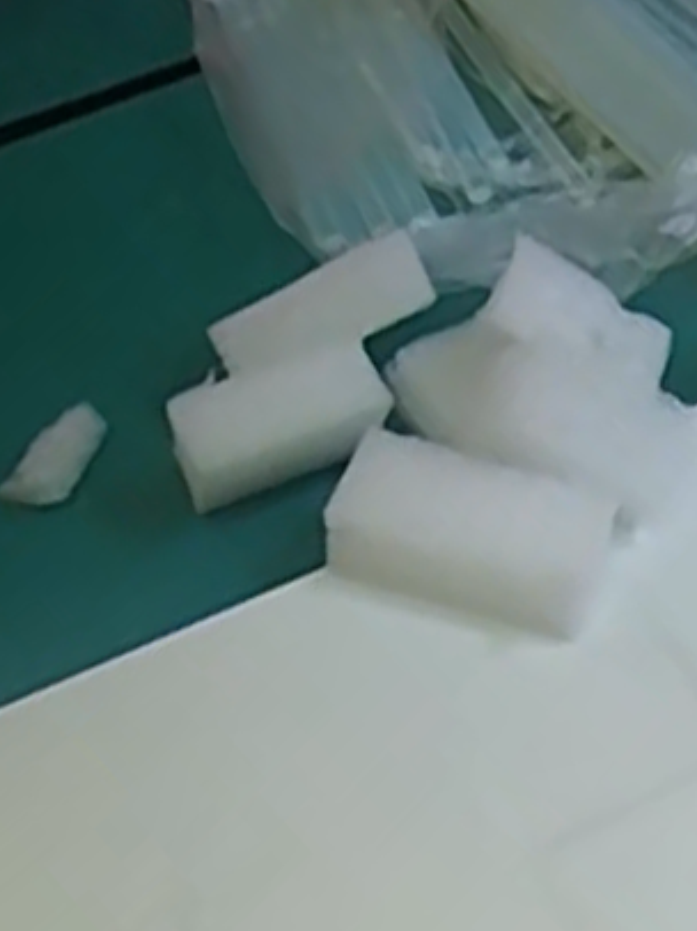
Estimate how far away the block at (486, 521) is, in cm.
37.3
